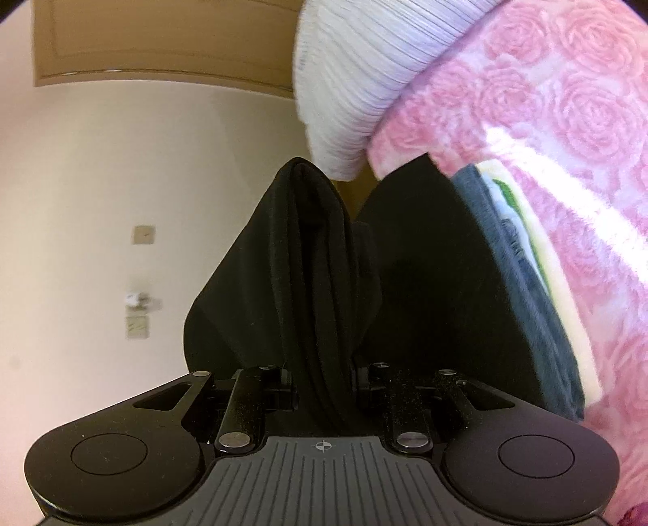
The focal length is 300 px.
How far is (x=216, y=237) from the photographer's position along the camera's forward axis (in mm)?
1293

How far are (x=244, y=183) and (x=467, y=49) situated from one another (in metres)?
1.326

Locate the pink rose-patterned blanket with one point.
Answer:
(567,101)

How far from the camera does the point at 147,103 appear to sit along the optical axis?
4.509 ft

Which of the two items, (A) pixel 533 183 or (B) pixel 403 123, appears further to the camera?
(B) pixel 403 123

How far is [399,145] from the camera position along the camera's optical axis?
0.455 meters

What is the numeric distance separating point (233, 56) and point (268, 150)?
0.684m

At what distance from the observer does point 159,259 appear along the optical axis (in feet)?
3.729

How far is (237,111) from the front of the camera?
1653 millimetres

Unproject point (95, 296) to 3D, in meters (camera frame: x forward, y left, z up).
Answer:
(0.949, 0.897, -0.054)

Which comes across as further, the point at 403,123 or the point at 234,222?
the point at 234,222

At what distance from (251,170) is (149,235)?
2.170 feet

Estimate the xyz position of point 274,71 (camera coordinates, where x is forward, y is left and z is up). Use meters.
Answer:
(1.596, 0.315, 1.363)

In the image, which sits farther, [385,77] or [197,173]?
[197,173]

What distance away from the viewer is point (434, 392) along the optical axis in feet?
0.271

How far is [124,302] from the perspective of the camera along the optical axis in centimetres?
100.6

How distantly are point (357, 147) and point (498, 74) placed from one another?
1.074 feet

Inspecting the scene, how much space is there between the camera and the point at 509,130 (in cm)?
28.7
